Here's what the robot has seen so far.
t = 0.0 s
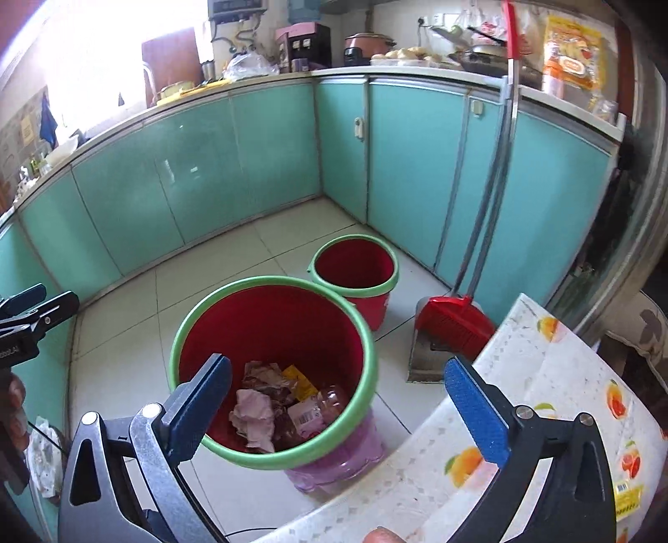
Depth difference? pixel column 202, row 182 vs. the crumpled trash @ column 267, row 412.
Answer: 70.8 cm
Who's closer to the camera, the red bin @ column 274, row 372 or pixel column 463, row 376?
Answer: Pixel column 463, row 376
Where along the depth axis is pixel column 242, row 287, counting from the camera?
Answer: 33.9 cm
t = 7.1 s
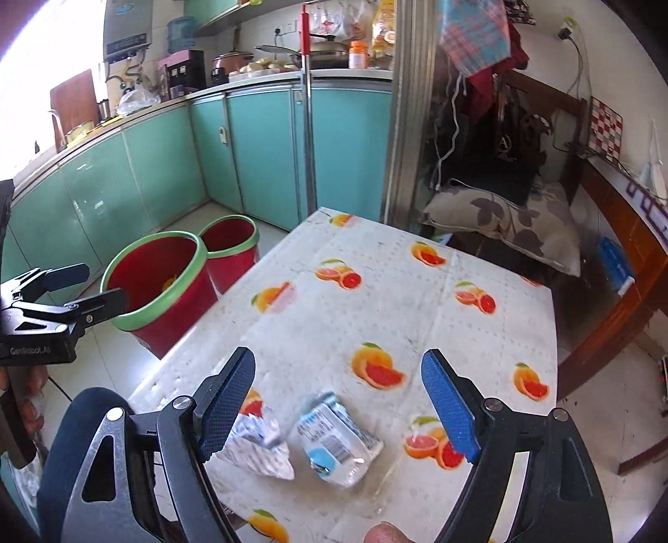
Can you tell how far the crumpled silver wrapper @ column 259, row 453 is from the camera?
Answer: 19.1 cm
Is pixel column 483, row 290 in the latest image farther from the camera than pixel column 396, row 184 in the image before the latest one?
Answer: Nope
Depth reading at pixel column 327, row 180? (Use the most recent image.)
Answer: 91.0 cm
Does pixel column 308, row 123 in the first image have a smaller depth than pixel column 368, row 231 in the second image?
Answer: Nope
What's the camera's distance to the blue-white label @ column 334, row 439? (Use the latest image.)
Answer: 22.5 cm
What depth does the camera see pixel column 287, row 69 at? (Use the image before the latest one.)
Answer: 101.4 cm
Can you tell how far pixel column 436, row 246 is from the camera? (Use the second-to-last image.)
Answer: 88.1 cm
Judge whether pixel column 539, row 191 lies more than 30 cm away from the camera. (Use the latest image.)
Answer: Yep
